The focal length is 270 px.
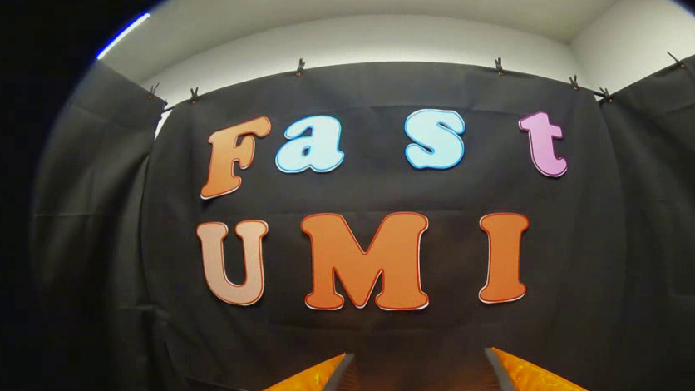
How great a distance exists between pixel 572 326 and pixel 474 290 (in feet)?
1.383

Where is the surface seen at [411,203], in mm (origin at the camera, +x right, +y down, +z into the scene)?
(185, 25, 758)

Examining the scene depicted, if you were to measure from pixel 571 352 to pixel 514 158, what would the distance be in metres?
0.825

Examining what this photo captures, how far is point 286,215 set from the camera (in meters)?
0.811

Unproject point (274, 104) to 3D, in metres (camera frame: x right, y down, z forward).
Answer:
(-0.305, -0.412, 0.969)

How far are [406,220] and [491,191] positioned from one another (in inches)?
11.28

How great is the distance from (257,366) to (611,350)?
53.42 inches

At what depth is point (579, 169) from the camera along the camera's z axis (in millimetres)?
712

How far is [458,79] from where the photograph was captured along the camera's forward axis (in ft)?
2.933

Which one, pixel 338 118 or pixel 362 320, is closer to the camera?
pixel 362 320

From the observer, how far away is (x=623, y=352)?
1.332ft

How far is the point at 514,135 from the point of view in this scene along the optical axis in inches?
30.67

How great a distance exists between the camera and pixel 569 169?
0.718m

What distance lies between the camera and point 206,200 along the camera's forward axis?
0.890 m

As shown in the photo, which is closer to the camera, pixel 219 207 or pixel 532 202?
pixel 532 202

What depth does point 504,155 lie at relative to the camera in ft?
2.492

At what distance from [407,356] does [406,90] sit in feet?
3.343

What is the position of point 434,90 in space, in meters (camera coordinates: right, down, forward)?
(0.285, -0.460, 0.888)

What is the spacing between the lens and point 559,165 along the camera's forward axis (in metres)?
0.726

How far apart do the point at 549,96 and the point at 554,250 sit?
0.767 m

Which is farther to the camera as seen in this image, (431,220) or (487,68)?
(487,68)
